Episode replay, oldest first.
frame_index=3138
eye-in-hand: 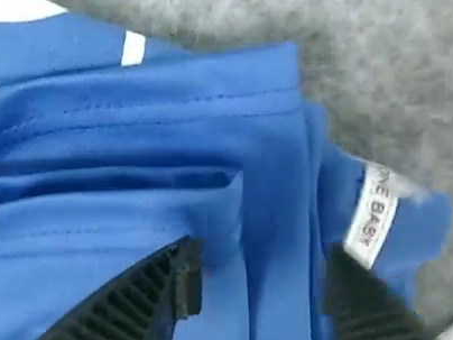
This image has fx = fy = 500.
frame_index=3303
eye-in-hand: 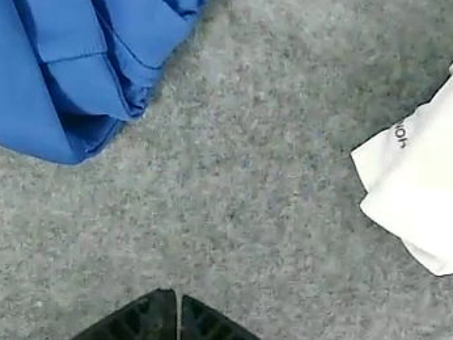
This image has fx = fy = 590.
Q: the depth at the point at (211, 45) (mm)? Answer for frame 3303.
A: 220
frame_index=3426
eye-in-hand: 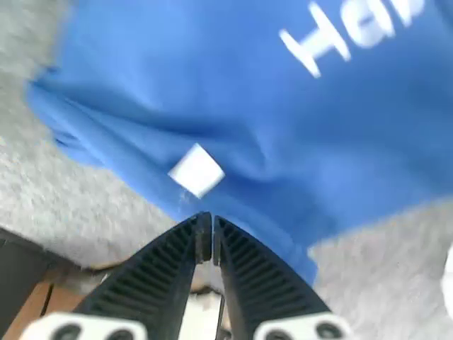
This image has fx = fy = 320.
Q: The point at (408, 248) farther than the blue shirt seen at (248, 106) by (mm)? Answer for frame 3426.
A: 53
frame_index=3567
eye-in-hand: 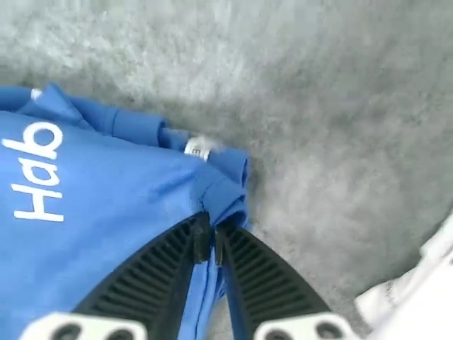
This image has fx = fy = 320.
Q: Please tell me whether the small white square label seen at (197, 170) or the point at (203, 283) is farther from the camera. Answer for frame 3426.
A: point at (203, 283)
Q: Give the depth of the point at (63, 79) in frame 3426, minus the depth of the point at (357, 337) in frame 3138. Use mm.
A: 66
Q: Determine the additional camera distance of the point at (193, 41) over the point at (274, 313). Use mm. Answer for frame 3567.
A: 55
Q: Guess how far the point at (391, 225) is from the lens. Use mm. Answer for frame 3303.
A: 215
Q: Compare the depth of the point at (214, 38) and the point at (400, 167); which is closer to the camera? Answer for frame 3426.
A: point at (214, 38)
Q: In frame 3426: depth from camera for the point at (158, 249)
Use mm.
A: 106
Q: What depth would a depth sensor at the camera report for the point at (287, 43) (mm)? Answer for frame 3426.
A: 143
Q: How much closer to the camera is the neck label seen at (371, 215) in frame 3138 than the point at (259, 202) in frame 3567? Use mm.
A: 27
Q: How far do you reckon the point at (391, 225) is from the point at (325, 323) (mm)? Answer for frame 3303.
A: 62
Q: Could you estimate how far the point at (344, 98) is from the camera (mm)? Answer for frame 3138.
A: 150
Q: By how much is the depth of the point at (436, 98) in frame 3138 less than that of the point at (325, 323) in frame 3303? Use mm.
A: 102
